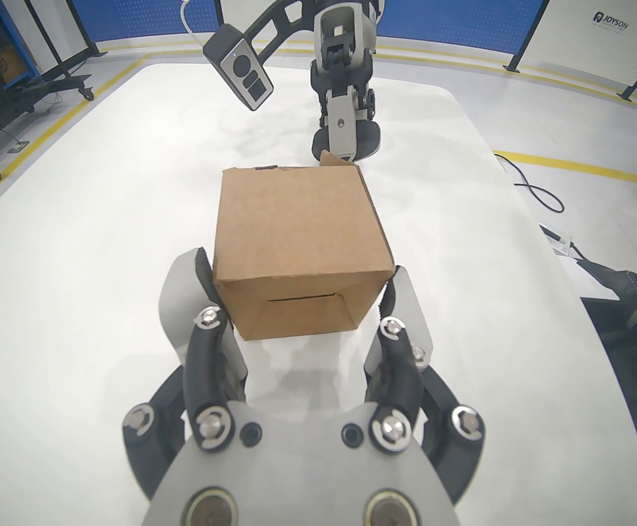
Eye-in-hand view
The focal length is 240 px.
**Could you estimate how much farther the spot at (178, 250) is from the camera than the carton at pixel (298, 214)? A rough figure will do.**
3 inches farther.

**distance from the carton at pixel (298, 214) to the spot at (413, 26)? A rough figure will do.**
It comes to 126 inches.

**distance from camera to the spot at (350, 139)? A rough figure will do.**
Depth: 7 inches.

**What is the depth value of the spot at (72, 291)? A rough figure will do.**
7 inches from the camera.

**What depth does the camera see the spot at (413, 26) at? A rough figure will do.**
Its depth is about 83 inches.

